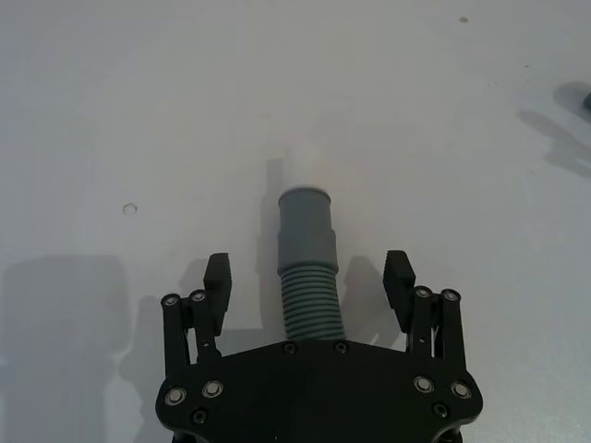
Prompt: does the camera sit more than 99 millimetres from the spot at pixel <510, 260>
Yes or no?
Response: yes

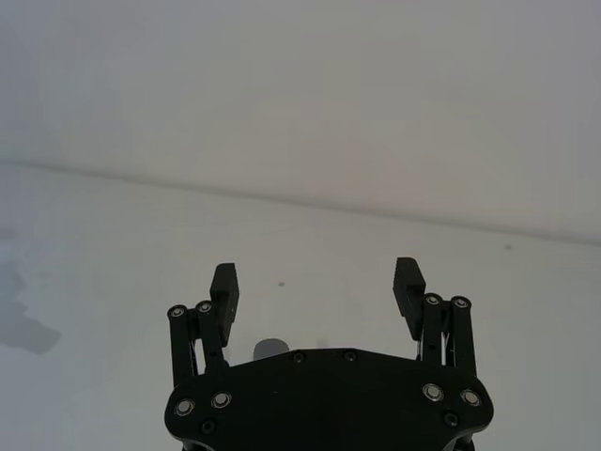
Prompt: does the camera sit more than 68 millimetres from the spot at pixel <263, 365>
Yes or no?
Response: yes

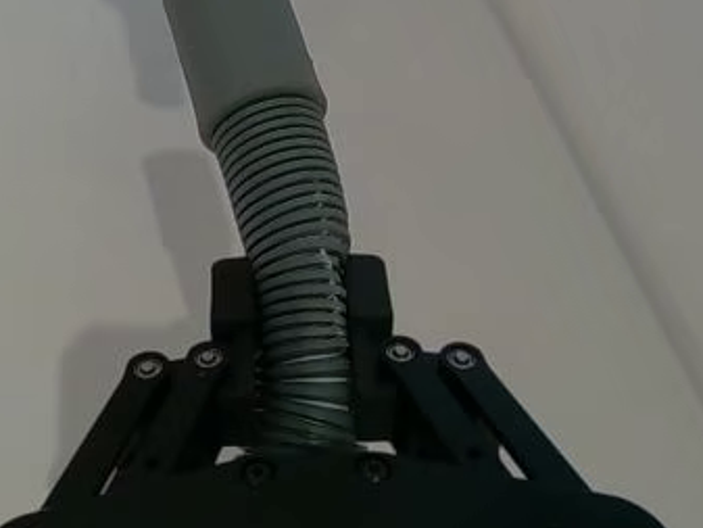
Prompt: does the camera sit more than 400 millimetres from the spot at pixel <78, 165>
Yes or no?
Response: no

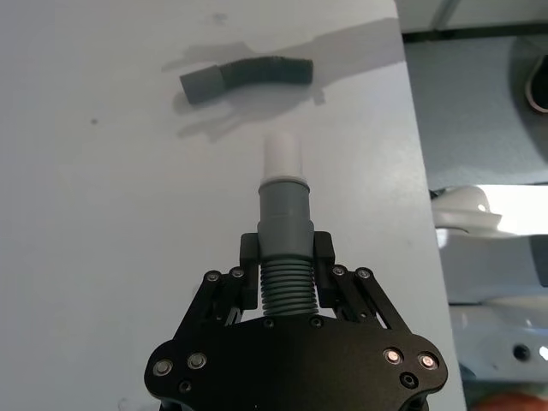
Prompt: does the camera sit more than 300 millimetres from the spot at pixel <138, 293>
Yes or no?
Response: no

